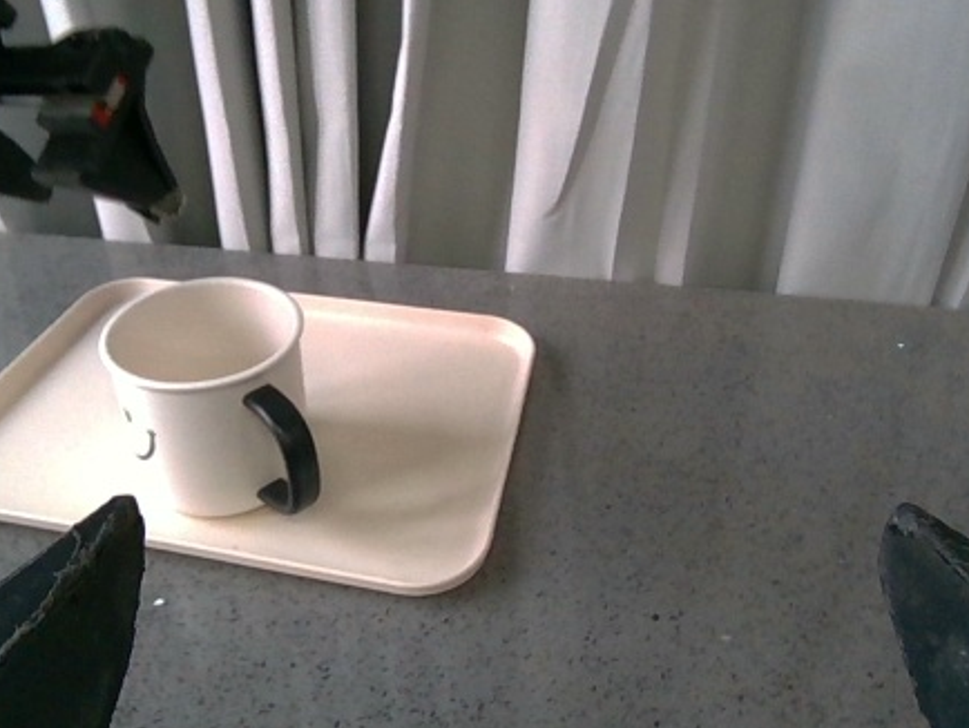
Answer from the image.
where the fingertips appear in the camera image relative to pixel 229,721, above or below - Above.
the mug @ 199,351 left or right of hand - Left.
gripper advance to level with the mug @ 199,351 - 0.313 m.
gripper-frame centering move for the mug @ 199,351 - 0.133 m left and 0.170 m down.
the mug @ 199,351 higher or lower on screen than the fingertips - Higher.
